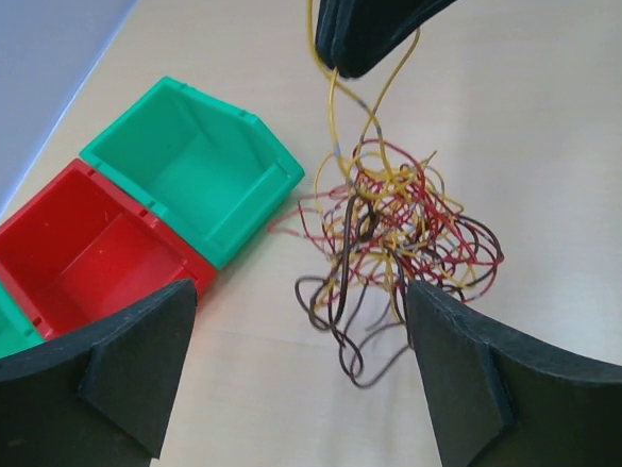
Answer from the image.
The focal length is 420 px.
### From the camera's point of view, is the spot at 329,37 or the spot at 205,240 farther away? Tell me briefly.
The spot at 205,240.

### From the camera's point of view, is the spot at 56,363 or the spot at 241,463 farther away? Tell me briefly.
The spot at 241,463.

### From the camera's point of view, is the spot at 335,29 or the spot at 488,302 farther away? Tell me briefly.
The spot at 488,302.

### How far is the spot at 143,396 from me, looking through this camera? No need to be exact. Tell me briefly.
107 millimetres or so.

